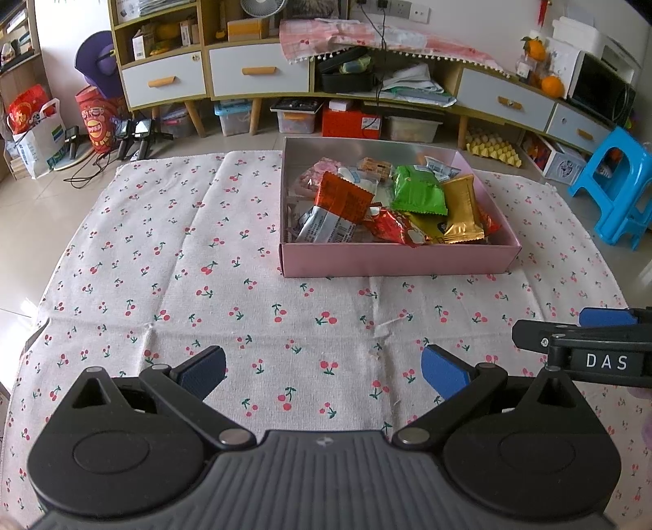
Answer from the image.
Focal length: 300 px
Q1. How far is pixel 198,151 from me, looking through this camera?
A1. 40.7 inches from the camera.

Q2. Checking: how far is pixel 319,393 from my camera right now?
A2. 8.5 inches from the camera.

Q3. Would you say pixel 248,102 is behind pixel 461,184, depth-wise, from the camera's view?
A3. yes

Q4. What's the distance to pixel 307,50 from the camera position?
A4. It's roughly 31.5 inches from the lens.

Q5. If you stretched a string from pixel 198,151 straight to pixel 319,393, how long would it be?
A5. Estimated: 43.6 inches.

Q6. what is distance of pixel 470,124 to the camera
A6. It's about 45.8 inches away.

